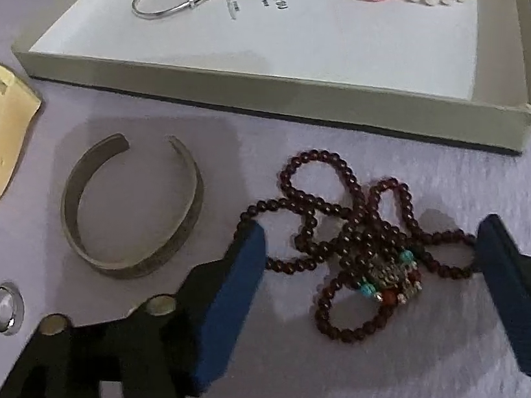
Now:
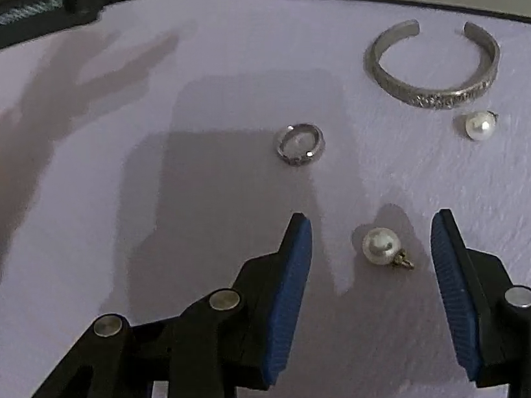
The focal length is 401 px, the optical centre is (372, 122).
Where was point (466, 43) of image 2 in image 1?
[176, 165]
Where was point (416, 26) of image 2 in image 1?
[123, 140]
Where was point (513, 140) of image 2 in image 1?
hidden
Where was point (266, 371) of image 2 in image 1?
on the gripper
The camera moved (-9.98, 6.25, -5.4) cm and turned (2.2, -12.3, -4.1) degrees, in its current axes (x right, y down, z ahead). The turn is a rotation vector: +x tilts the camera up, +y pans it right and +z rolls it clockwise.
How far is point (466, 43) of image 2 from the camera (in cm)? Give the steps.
In image 1: (176, 165)
Lens distortion: too large to triangulate
Depth by eye: about 21.5 cm
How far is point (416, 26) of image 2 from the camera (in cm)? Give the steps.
In image 1: (123, 140)
Lens distortion: too large to triangulate
Depth by eye: about 22.3 cm
